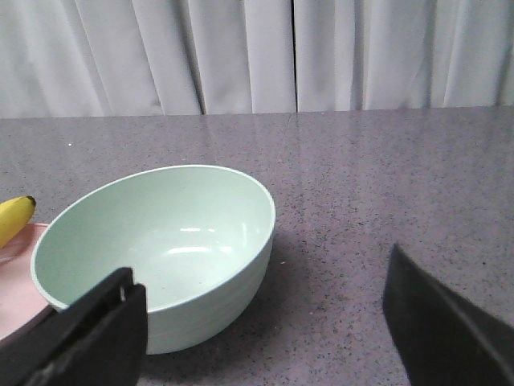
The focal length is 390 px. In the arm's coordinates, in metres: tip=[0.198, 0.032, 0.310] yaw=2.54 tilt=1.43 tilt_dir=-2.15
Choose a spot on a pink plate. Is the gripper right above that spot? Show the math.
Pink plate: at (24, 307)
Going straight down, the gripper lands: below the image
Gap right in the image ≈ -0.257 m
Gap up in the image ≈ 0.198 m
Image right, in the arm's axes = (cos(yaw), sin(yaw)) = (cos(2.54), sin(2.54)) = (-0.824, 0.566)
Image up, in the arm's axes = (-sin(yaw), cos(yaw)) = (-0.566, -0.824)
Move = gap right × image right + gap up × image up = -0.257 × (-0.824, 0.566) + 0.198 × (-0.566, -0.824) = (0.100, -0.309) m
Goal = tip + move = (0.198, 0.032) + (0.100, -0.309) = (0.298, -0.277) m
Distance to move = √(0.100² + (-0.309)²) = 0.325 m
Lined up (within 0.02 m)? 0.325 ≥ 0.02, so no
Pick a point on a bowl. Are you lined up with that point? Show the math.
Bowl: at (191, 227)
Going straight down, the gripper lands: below the image
Gap right in the image ≈ -0.096 m
Gap up in the image ≈ 0.270 m
Image right, in the arm's axes = (cos(yaw), sin(yaw)) = (cos(2.54), sin(2.54)) = (-0.824, 0.566)
Image up, in the arm's axes = (-sin(yaw), cos(yaw)) = (-0.566, -0.824)
Move = gap right × image right + gap up × image up = -0.096 × (-0.824, 0.566) + 0.270 × (-0.566, -0.824) = (-0.074, -0.277) m
Goal = tip + move = (0.198, 0.032) + (-0.074, -0.277) = (0.124, -0.245) m
Distance to move = √((-0.074)² + (-0.277)²) = 0.287 m
Lined up (within 0.02 m)? 0.287 ≥ 0.02, so no
